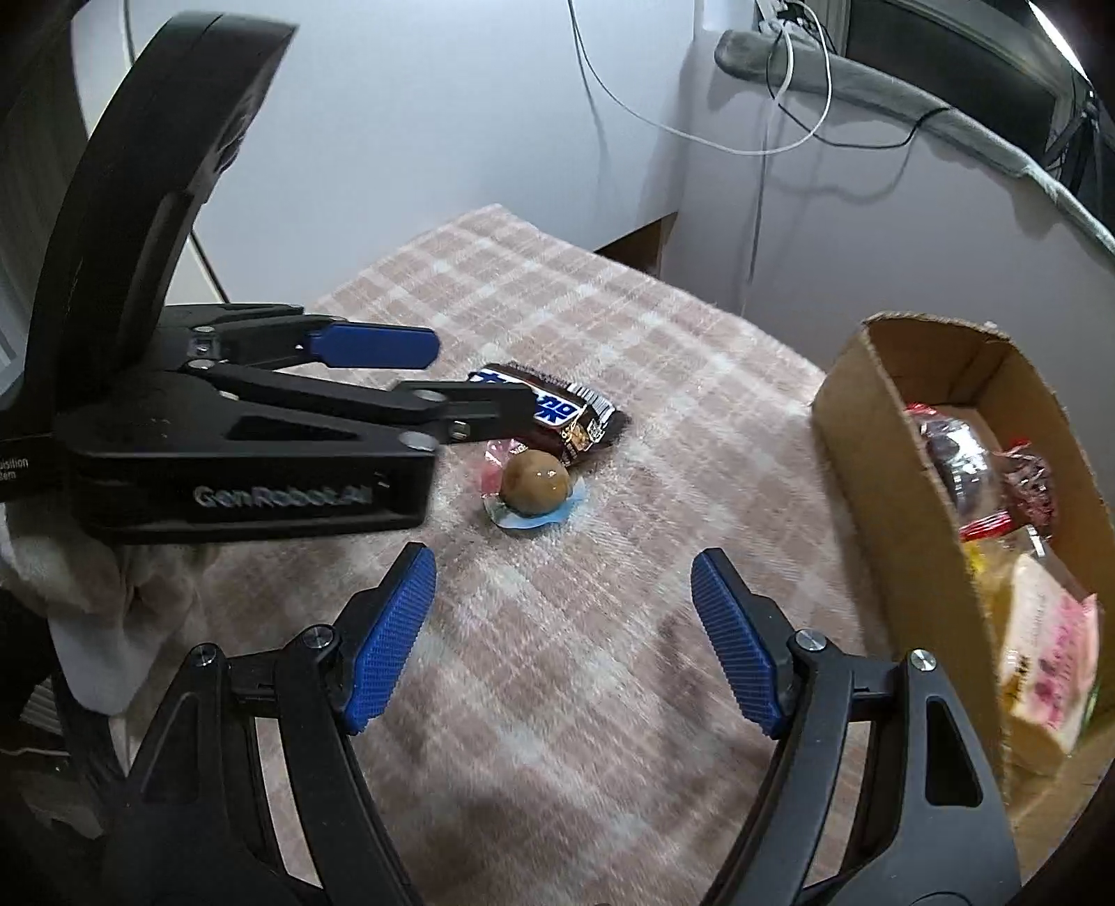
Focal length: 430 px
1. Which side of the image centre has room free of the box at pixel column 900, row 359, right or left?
Left
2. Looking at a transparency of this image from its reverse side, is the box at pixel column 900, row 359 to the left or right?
Left
